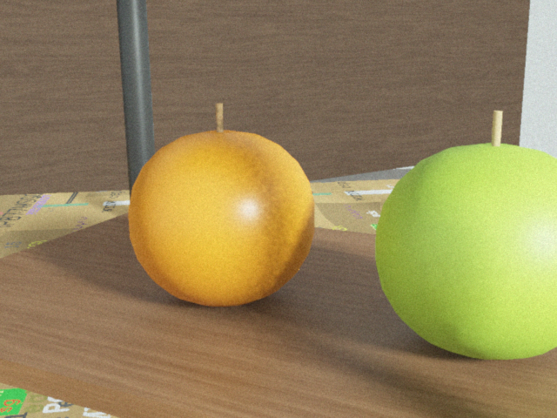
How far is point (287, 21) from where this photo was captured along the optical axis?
13.629 feet

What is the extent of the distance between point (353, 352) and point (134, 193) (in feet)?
0.302

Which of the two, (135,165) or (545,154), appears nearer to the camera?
(545,154)

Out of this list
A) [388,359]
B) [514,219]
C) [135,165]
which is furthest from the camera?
[135,165]

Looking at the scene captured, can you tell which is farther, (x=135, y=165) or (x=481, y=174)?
(x=135, y=165)

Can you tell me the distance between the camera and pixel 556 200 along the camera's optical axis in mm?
175

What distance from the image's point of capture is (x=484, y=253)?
0.173 metres

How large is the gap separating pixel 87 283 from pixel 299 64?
411.0cm

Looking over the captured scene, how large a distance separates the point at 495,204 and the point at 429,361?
0.183 feet

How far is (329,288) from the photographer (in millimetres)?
263

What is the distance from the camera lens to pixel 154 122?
382.5cm

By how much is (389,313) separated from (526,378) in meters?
0.057

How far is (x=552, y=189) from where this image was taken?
17.7cm

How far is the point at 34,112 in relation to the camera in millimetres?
3467

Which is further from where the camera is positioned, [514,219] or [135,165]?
[135,165]

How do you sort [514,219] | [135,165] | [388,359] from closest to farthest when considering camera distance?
[514,219], [388,359], [135,165]

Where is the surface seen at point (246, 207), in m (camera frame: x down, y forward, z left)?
(0.000, 0.215, 0.010)

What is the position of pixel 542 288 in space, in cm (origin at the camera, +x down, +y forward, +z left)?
(2.0, 17.2, -6.8)

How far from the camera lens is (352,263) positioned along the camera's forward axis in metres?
0.292

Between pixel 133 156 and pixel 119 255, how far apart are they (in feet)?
0.301

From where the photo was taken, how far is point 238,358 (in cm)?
20.6

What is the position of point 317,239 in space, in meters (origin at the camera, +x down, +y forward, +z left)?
(0.015, 0.327, -0.019)

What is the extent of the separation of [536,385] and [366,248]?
0.132 m
